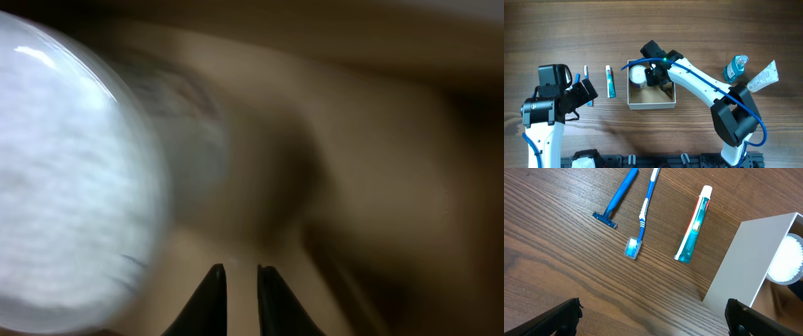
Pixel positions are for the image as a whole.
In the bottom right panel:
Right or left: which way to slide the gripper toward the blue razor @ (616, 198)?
left

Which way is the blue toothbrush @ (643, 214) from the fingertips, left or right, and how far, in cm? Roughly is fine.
left by 2 cm

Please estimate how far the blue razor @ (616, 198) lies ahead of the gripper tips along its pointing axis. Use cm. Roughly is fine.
about 20 cm

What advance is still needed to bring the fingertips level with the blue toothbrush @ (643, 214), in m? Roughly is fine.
about 0.20 m

